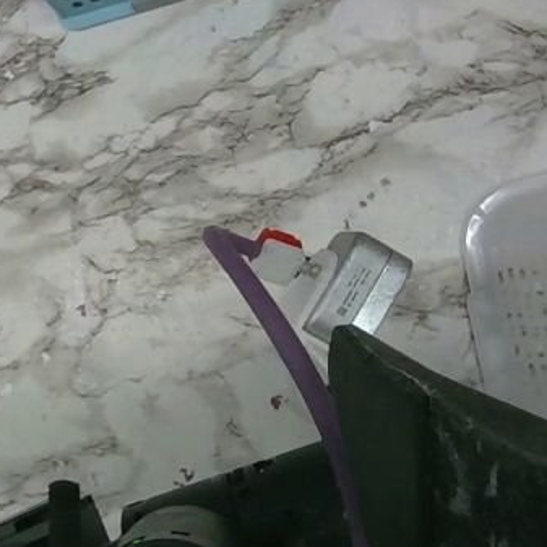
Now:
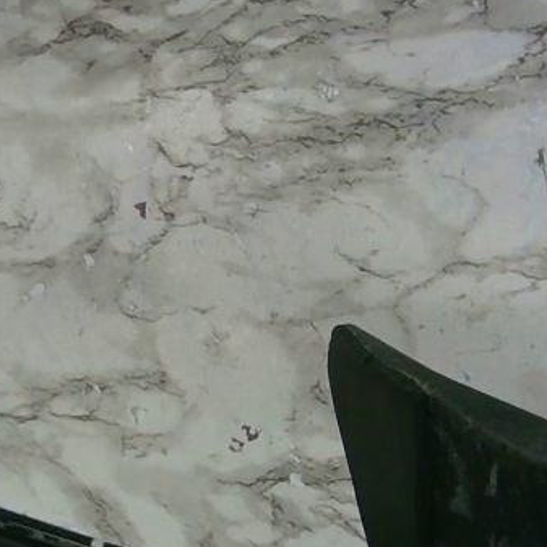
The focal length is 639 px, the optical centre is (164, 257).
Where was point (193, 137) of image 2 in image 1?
[114, 250]
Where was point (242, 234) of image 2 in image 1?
[158, 315]
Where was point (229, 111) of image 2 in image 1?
[136, 227]
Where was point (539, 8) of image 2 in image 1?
[323, 132]
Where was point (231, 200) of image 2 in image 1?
[146, 291]
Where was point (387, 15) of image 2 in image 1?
[231, 149]
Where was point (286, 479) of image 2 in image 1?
hidden
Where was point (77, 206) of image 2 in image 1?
[33, 316]
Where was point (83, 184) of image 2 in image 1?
[36, 298]
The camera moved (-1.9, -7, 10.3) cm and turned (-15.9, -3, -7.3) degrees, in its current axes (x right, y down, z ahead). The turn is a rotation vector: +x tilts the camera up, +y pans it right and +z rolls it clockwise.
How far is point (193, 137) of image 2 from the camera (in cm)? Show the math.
Match in image 1: (114, 250)
Lens distortion: small
Corrected for the turn = (114, 250) rotated by (15.9, 3, 7.3) degrees = (159, 64)
Parallax in y = 64 − 137 = -73 px
Pixels from centre = 64 − 257 = -193 px
Depth = (focal length × move down − pixels from centre × move ahead) ÷ parallax = (639 × (-7) − (-193) × 10.3) ÷ (-73) = (-4473 − (-1987.9)) ÷ (-73) = -2485.1 ÷ (-73) = 34.0 cm
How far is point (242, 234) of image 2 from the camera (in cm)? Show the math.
Match in image 1: (158, 315)
Lens distortion: small
Corrected for the turn = (158, 315) rotated by (15.9, 3, 7.3) degrees = (196, 137)
Parallax in y = 137 − 234 = -97 px
Pixels from centre = 137 − 257 = -120 px
Depth = (focal length × move down − pixels from centre × move ahead) ÷ parallax = (639 × (-7) − (-120) × 10.3) ÷ (-97) = (-4473 − (-1236)) ÷ (-97) = -3237 ÷ (-97) = 33.4 cm
